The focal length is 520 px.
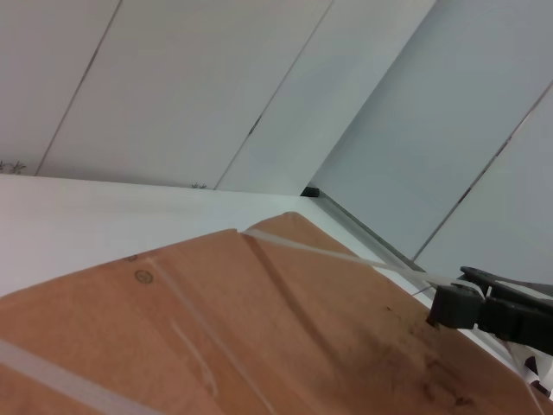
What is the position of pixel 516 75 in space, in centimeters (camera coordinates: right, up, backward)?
(51.5, 28.2, -111.5)

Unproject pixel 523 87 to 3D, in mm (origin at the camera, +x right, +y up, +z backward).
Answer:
(527, 255, -1110)

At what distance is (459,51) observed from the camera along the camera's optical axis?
1175 millimetres

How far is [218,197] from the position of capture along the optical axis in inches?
40.22

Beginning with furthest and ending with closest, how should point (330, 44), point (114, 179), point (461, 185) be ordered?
point (461, 185), point (330, 44), point (114, 179)

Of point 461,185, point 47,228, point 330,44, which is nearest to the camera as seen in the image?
point 47,228

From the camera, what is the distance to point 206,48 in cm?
78.9

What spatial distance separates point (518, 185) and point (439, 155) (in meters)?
0.178

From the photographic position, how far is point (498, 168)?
3.728 feet

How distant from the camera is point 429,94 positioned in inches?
47.70

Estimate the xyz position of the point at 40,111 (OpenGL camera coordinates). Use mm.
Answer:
(-290, 123, -670)

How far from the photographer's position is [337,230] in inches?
49.68

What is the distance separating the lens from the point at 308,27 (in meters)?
0.919

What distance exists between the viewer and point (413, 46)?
4.022 ft

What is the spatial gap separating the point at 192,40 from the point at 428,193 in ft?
2.260

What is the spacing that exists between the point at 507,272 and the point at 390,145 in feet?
1.257

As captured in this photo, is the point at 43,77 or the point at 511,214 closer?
the point at 43,77

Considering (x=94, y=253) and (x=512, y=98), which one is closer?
(x=94, y=253)

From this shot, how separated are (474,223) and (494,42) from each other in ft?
1.279

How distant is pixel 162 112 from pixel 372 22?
1.609 feet

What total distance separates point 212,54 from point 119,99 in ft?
0.526

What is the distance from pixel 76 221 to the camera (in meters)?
0.680

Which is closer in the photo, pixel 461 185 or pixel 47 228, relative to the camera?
pixel 47 228
